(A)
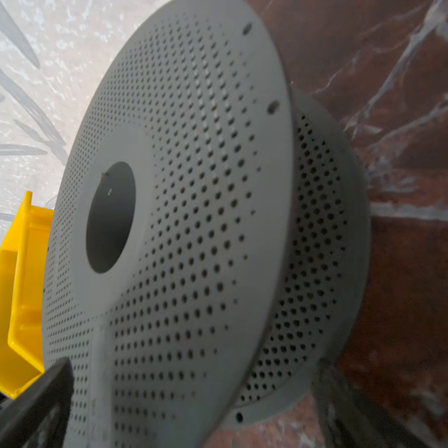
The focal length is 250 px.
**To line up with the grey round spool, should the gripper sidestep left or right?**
right

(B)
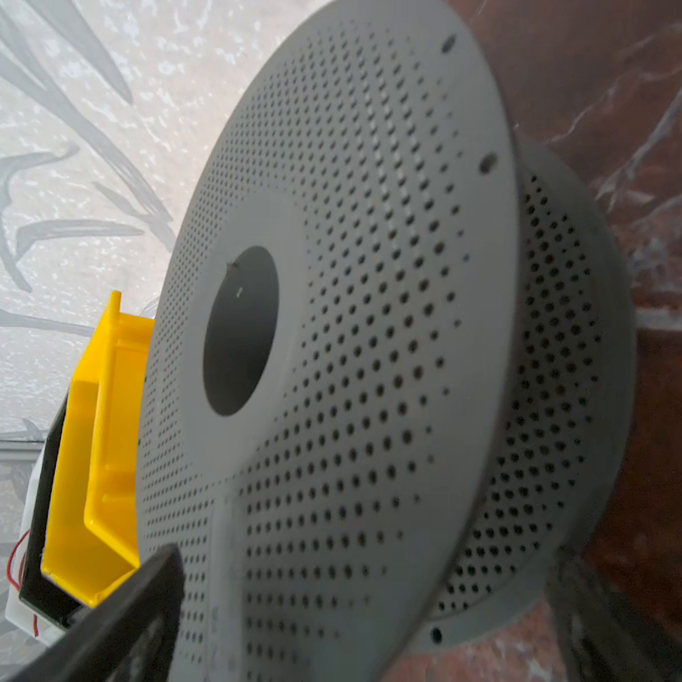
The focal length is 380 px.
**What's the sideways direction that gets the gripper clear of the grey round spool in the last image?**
left

